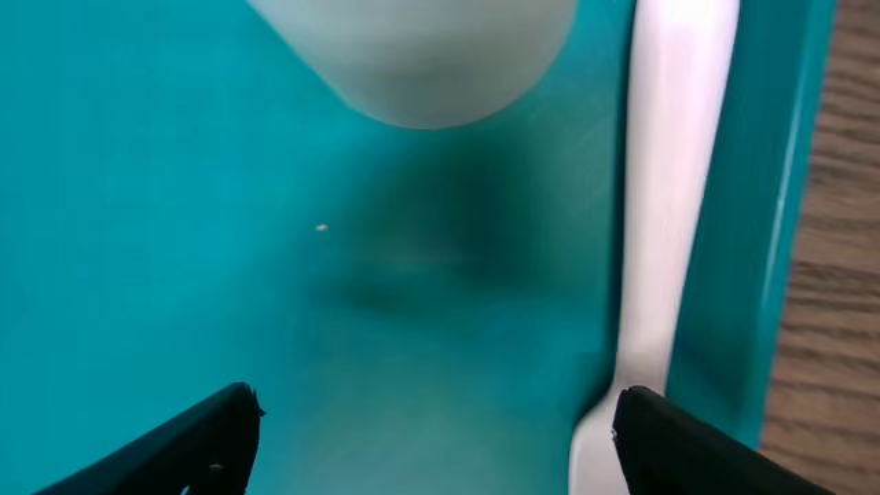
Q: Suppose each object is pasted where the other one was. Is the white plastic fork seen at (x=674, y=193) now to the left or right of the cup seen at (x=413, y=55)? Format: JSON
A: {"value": "left"}
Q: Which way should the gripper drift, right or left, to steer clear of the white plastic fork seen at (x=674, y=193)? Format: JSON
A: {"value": "left"}
